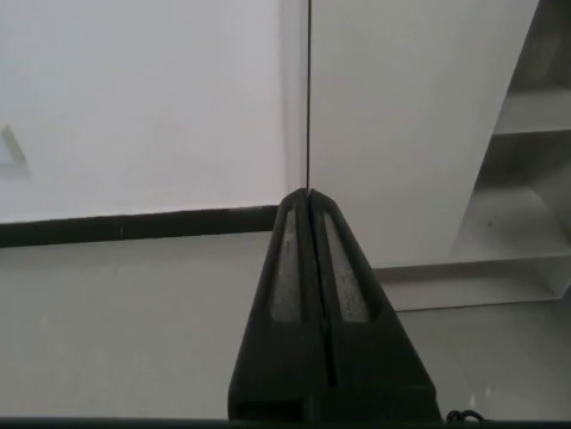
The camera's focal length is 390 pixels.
camera range to the spot at pixel (375, 39) (cm)	35
Euclidean the spot at pixel (414, 20)–the spot at pixel (372, 196) (cm)	19
distance from camera to the spot at pixel (0, 129) (cm)	57
